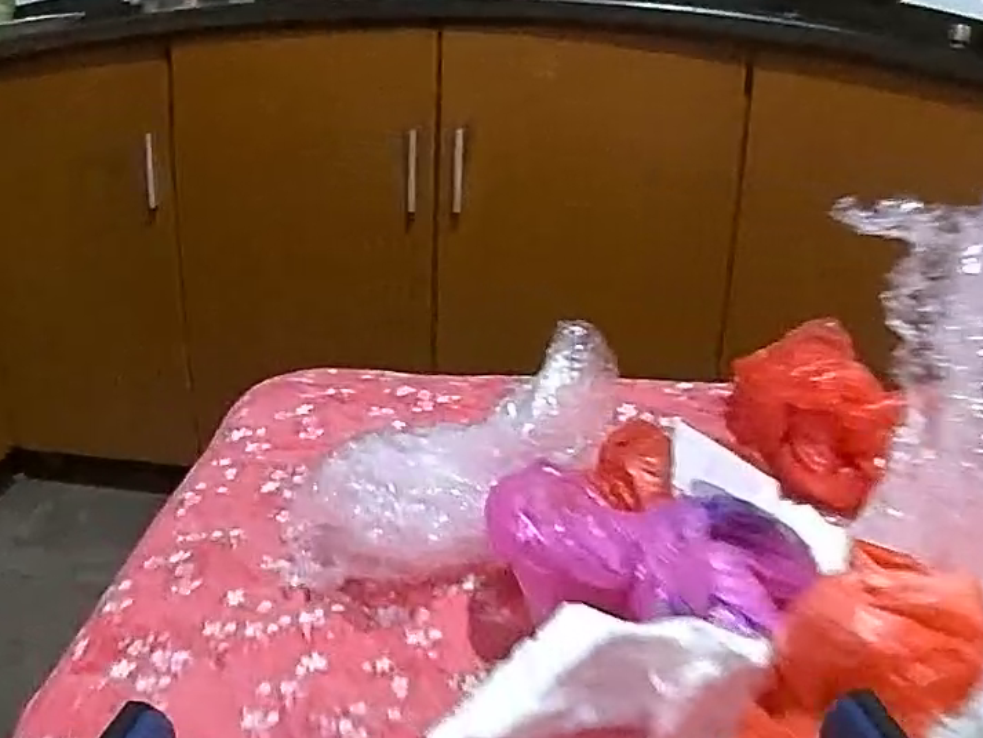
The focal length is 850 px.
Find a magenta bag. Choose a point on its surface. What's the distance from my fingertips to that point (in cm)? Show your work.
Where the fingertips would meet: pixel (500, 691), depth ≈ 13.1 cm
Magenta bag: pixel (714, 560), depth ≈ 28.5 cm
Forward = object depth - fingertip depth = 28.5 - 13.1 = 15.4 cm
Right of the fingertips ≈ 7.3 cm
Down from the fingertips ≈ -0.4 cm
Distance = √(forward² + right² + down²) = √(15.4² + 7.3² + (-0.4)²) = 17.0 cm
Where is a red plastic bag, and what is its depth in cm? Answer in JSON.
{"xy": [815, 417], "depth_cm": 40.9}
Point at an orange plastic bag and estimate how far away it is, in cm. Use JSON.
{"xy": [630, 473], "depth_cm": 32.9}
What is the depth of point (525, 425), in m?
0.345
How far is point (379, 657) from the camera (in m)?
0.310
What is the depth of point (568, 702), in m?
0.211
